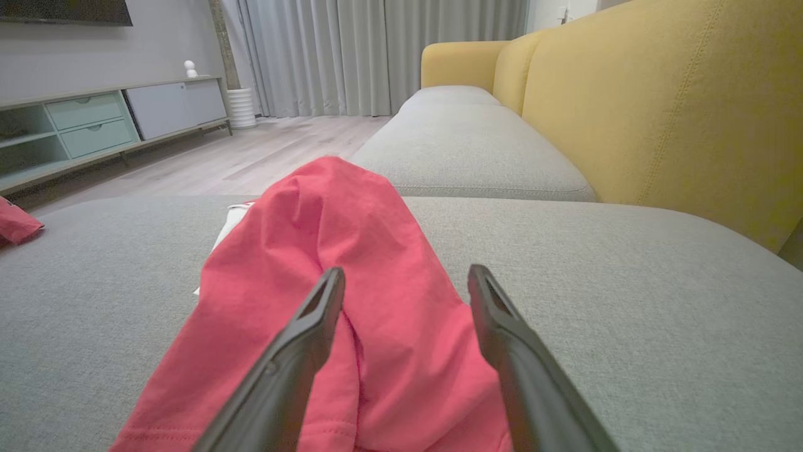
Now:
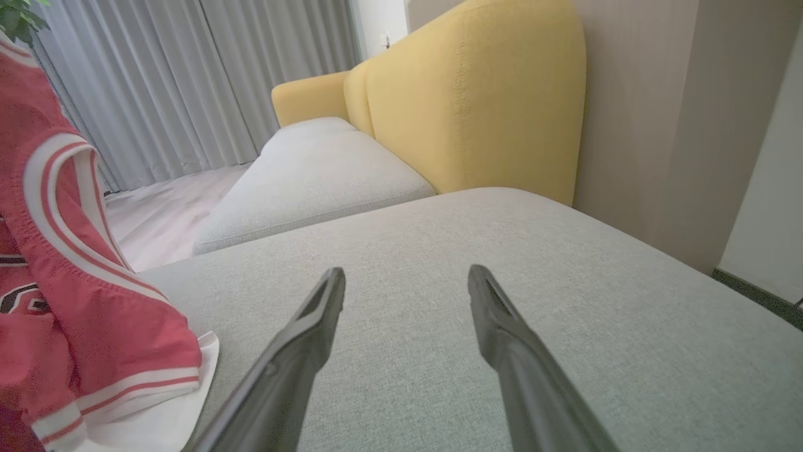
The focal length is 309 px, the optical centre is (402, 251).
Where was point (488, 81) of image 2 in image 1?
[730, 80]
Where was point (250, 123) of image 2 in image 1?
[393, 79]
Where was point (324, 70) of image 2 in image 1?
[480, 36]
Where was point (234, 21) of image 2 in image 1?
out of view
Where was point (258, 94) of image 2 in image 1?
[409, 52]
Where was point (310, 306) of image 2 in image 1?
on the gripper
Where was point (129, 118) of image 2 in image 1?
[292, 53]
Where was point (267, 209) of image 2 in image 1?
[407, 167]
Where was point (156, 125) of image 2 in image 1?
[312, 63]
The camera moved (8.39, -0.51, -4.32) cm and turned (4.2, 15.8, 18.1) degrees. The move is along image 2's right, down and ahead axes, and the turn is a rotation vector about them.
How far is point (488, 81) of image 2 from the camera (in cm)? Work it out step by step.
Match in image 1: (730, 80)
Lens distortion: too large to triangulate
Estimated depth: about 57.5 cm
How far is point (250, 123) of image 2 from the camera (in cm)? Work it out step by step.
Match in image 1: (393, 79)
Lens distortion: small
Without the rotation = (393, 79) rotated by (-4.2, -15.8, -18.1) degrees = (255, 122)
Disparity in x = 255 - 250 = 5 px, too small to triangulate
Estimated depth: about 333.1 cm
